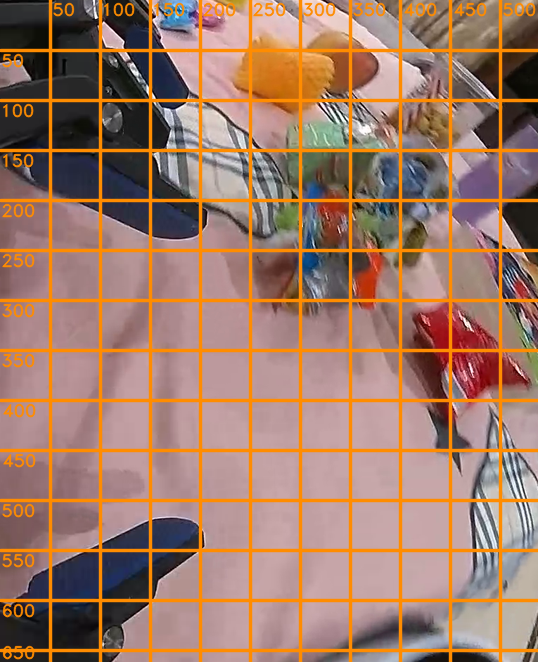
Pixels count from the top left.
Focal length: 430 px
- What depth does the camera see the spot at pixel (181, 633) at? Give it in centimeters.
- 11.9 cm
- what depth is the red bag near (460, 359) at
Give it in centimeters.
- 26.3 cm
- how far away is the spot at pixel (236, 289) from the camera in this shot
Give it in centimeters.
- 22.1 cm
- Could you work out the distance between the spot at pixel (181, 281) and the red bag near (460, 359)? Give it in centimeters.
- 18.1 cm
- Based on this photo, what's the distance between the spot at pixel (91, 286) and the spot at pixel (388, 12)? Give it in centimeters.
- 300.1 cm
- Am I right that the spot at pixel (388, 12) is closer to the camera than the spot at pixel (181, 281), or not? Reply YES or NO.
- NO
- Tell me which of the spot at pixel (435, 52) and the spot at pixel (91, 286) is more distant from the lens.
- The spot at pixel (435, 52)
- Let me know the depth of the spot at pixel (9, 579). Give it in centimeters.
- 10.0 cm
